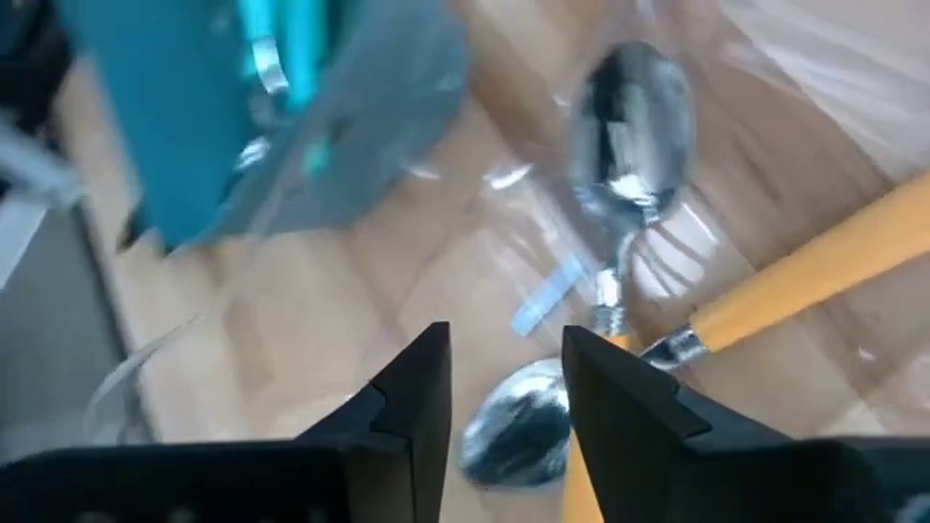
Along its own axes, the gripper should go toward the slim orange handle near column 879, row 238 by 10.4 cm to the right and 1.5 cm up.
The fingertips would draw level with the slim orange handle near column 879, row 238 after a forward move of 2.9 cm.
